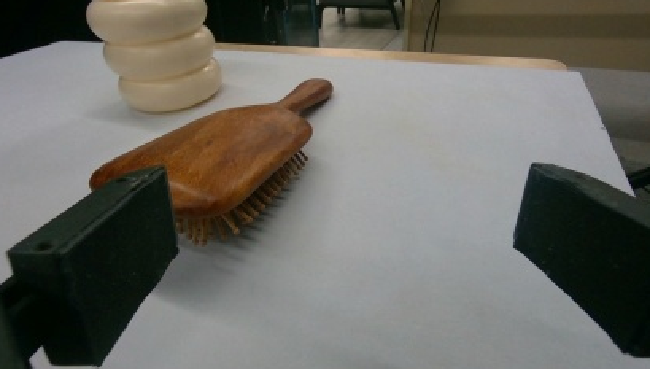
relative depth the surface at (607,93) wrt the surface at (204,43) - 1429 mm
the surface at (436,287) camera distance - 159 mm
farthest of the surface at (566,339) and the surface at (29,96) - the surface at (29,96)
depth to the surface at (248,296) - 163 mm
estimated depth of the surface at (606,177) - 210 mm
